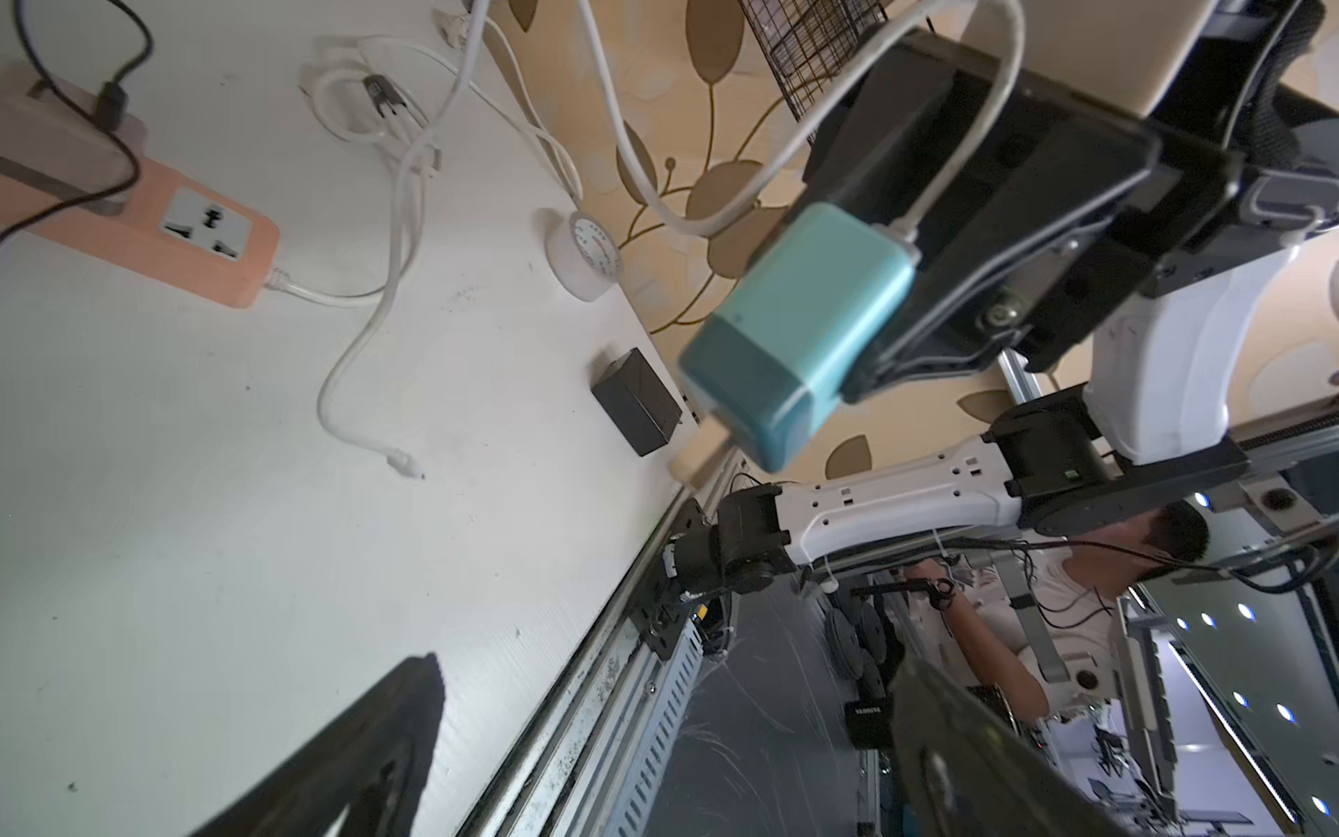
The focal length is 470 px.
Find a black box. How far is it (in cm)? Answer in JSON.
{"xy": [638, 400], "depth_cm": 52.9}
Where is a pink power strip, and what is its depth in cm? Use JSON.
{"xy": [180, 233], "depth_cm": 25.4}
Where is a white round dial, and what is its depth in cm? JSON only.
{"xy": [587, 254], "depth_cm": 55.8}
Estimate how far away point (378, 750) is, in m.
0.075
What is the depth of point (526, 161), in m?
0.606
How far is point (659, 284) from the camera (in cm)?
75.2
